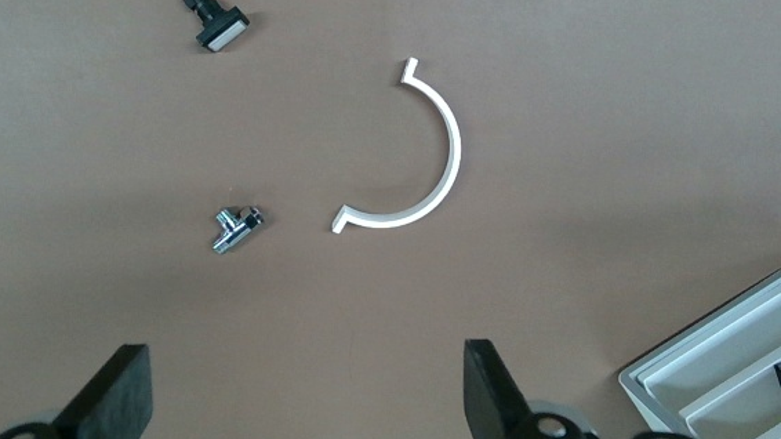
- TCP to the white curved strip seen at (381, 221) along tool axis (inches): 15
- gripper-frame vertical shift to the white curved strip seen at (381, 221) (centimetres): 4 down
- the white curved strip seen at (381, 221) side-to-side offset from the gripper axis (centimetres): 5 to the right
